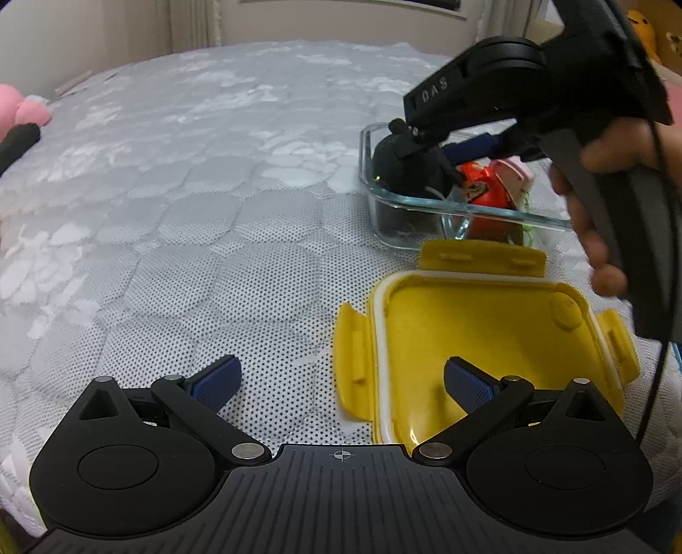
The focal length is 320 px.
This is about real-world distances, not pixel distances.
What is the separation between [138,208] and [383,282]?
0.24 meters

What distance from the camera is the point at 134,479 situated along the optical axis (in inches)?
1.71

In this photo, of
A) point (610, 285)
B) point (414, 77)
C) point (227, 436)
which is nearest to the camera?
point (227, 436)

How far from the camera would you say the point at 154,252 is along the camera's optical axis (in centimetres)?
22.3

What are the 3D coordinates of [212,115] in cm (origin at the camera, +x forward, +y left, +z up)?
(41.0, 19.6, 25.1)

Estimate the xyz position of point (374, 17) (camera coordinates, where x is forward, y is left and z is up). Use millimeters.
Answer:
(1480, -200, 1643)

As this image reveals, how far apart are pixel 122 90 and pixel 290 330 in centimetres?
88.4

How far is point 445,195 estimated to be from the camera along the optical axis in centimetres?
23.2

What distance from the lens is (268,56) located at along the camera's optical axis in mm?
739

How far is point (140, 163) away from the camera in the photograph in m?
0.32

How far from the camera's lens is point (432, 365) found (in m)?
0.18

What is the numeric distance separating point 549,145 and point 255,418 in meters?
0.21

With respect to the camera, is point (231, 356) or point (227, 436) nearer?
point (227, 436)

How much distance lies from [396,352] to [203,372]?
11.1 cm

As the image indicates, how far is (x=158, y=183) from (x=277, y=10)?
1.97 m

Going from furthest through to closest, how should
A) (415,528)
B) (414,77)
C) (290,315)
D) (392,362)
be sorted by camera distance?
(414,77) → (290,315) → (392,362) → (415,528)

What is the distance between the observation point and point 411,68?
69.8 cm

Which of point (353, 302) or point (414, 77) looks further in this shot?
point (414, 77)

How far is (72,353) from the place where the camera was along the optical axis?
0.16 m

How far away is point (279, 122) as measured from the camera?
39.1 centimetres

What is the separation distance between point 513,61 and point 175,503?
0.17 metres

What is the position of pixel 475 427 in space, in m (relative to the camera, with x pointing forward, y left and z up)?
(0.069, -0.033, -0.037)

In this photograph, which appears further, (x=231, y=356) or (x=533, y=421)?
(x=231, y=356)
